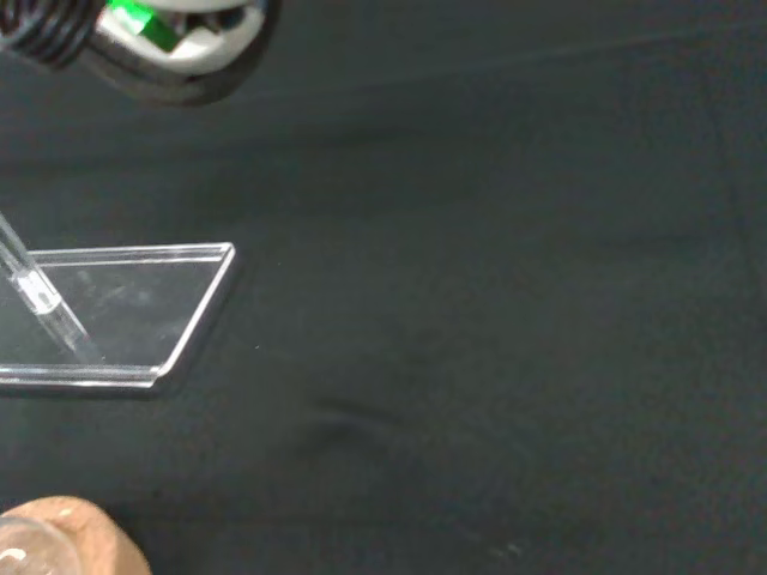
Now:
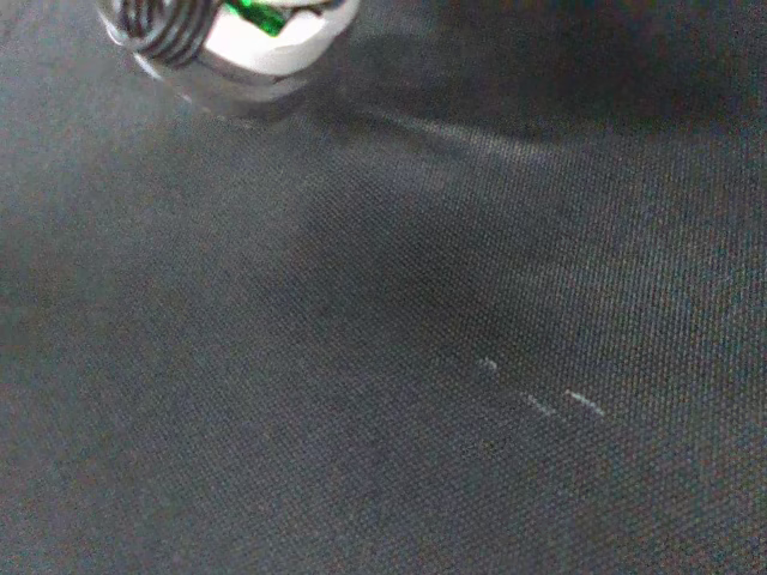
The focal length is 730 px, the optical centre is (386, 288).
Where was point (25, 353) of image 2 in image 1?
[248, 545]
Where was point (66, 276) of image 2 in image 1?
[262, 504]
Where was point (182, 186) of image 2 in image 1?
[318, 455]
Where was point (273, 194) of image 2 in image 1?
[368, 458]
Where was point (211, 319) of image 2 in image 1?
[346, 521]
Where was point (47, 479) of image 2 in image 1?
out of view
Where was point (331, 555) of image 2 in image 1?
out of view
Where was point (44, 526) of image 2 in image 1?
out of view
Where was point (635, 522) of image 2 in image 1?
out of view
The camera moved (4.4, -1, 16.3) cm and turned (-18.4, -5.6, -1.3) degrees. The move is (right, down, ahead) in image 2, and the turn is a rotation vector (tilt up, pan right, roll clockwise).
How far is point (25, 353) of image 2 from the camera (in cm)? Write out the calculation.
In image 1: (248, 545)
Lens distortion: small
Without the rotation = (248, 545) rotated by (18.4, 5.6, 1.3) degrees = (324, 297)
Parallax in x = 324 − 25 = 299 px
Pixels from centre = 324 − 386 = -62 px
Depth = (focal length × move right − pixels from centre × move ahead) ÷ parallax = (730 × 4.4 − (-62) × 16.3) ÷ 299 = (3212 − (-1010.6)) ÷ 299 = 4222.6 ÷ 299 = 14.1 cm
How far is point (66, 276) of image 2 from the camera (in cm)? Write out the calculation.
In image 1: (262, 504)
Lens distortion: small
Without the rotation = (262, 504) rotated by (18.4, 5.6, 1.3) degrees = (336, 260)
Parallax in x = 336 − 66 = 270 px
Pixels from centre = 336 − 386 = -50 px
Depth = (focal length × move right − pixels from centre × move ahead) ÷ parallax = (730 × 4.4 − (-50) × 16.3) ÷ 270 = (3212 − (-815)) ÷ 270 = 4027 ÷ 270 = 14.9 cm
